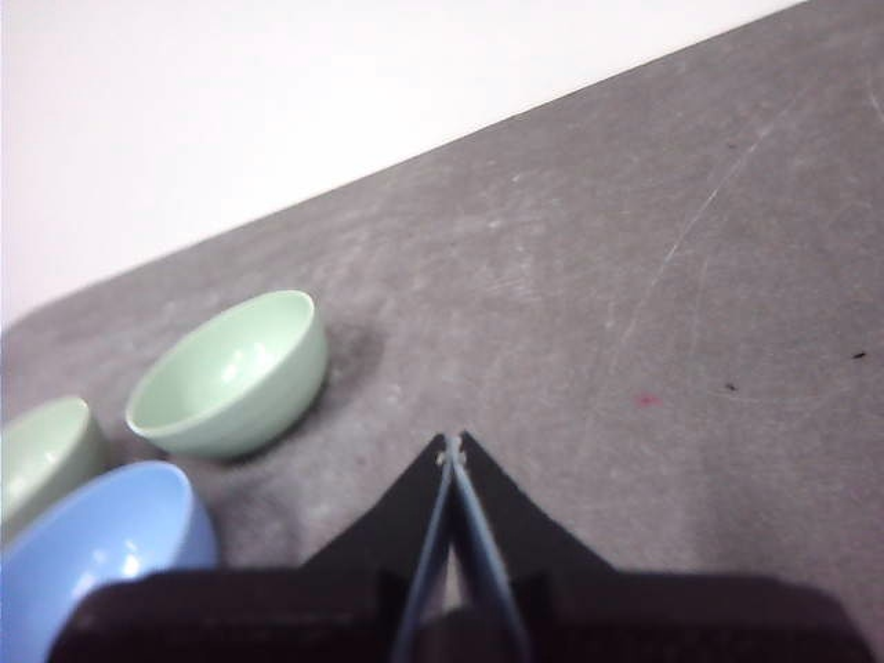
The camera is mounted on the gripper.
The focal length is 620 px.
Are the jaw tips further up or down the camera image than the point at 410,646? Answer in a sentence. The jaw tips are further up in the camera image.
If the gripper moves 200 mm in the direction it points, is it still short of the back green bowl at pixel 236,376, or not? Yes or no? yes
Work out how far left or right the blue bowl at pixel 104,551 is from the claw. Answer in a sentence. The lateral move that lines the hand up with the blue bowl at pixel 104,551 is 190 mm to the left.
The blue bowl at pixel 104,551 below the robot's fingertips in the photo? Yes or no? Yes.
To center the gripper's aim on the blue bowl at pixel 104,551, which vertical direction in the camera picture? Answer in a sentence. For the jaws to point directly at the blue bowl at pixel 104,551, the camera frame direction is down.
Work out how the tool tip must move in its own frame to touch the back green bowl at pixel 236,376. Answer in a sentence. Using the gripper's own axes, the move from the fingertips to the back green bowl at pixel 236,376 is 160 mm to the left, 128 mm down and 306 mm forward.
